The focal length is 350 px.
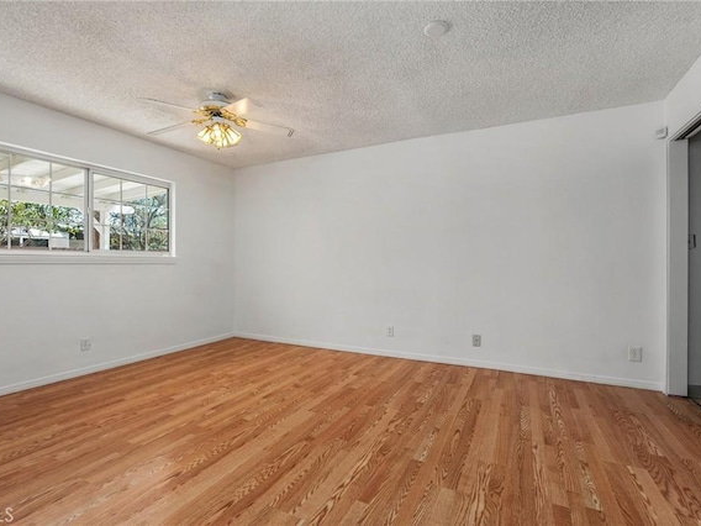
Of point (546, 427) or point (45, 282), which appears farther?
point (45, 282)

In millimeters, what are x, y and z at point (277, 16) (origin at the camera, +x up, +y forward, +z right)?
(1440, 2013, -432)

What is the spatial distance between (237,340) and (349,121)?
11.2ft

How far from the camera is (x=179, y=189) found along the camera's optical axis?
4.44 m

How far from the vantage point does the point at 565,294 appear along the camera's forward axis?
3.45 m

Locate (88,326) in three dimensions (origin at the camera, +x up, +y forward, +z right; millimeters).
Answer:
(-652, 3481, -2696)

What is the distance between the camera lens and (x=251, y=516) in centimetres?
150

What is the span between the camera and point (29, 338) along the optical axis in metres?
3.04

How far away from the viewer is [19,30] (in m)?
2.10

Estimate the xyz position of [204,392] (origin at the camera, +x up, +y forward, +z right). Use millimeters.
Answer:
(-1131, 3000, -1286)

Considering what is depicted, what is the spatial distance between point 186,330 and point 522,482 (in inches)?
162

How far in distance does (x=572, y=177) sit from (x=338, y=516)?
3510mm

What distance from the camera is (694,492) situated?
1721mm

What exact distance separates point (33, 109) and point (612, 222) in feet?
17.8

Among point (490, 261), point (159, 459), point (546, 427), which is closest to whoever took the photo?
point (159, 459)

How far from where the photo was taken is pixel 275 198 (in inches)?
196

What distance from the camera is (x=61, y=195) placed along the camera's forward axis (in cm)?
338

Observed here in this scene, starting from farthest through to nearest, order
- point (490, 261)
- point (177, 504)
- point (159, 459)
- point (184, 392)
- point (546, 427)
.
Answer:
point (490, 261)
point (184, 392)
point (546, 427)
point (159, 459)
point (177, 504)

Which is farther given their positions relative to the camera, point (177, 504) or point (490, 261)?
point (490, 261)

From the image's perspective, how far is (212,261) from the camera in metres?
4.95

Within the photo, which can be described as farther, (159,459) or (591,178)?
(591,178)

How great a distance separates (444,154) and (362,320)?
7.22 feet

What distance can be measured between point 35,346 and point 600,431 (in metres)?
4.60
